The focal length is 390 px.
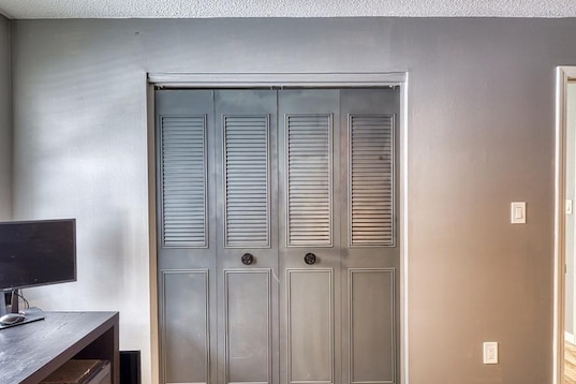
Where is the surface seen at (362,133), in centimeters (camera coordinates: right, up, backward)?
(44, 35, -233)

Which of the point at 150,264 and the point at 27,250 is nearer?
the point at 27,250

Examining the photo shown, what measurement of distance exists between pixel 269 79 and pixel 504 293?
1848 mm

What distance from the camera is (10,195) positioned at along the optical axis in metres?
2.24

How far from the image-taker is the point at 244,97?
2.31 meters

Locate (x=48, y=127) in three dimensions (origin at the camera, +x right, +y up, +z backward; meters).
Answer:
(-1.39, 0.38, -2.25)

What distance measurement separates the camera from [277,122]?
2.32 metres

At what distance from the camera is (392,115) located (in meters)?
2.33

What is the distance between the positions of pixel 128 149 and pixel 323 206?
1187 mm

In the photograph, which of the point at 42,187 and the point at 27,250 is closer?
the point at 27,250

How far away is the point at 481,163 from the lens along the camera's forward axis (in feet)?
7.47

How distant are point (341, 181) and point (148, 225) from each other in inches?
45.7

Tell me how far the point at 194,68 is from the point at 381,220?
4.63 feet

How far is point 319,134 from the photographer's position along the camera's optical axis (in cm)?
232

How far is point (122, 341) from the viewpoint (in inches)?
88.6

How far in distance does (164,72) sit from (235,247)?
43.2 inches

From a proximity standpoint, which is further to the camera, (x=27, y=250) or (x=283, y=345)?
(x=283, y=345)

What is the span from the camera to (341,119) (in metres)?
2.32

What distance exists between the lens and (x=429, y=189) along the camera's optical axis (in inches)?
89.7

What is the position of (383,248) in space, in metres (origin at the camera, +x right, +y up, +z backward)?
(0.57, -0.34, -2.33)

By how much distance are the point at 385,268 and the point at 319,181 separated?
2.15 feet
